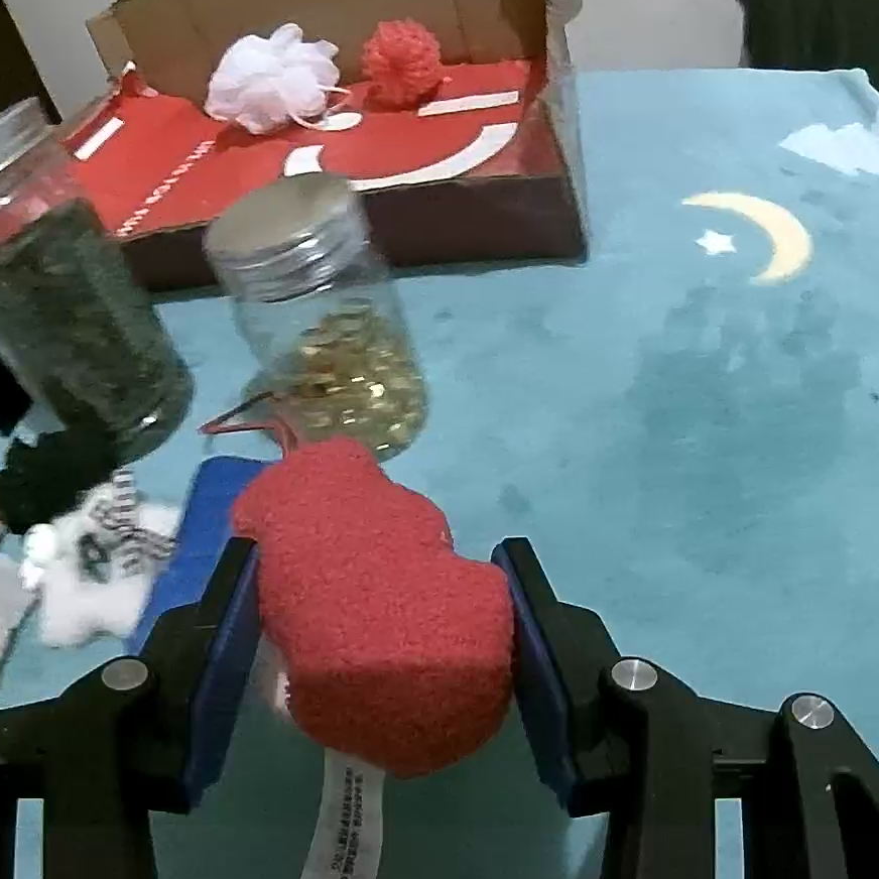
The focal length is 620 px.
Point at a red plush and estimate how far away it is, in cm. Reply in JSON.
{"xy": [392, 633], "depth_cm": 9.2}
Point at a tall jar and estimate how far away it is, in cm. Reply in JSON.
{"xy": [34, 269], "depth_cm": 16.6}
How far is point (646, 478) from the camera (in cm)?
15.4
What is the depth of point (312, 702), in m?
0.09
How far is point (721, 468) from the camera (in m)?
0.15
